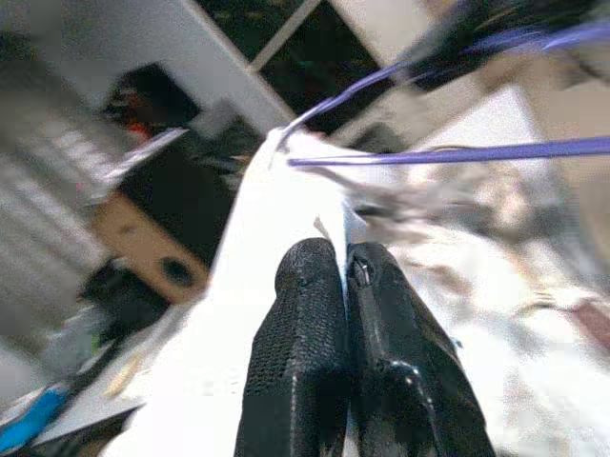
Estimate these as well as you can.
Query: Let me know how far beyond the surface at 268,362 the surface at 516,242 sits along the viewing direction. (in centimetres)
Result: 25.1 centimetres
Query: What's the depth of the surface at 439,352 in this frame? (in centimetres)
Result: 6.2 centimetres
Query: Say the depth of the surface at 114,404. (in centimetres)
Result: 83.9 centimetres
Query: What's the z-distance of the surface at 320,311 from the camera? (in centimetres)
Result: 6.6 centimetres
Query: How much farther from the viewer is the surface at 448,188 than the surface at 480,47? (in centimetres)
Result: 16.9 centimetres
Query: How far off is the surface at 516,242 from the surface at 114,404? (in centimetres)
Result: 87.5 centimetres
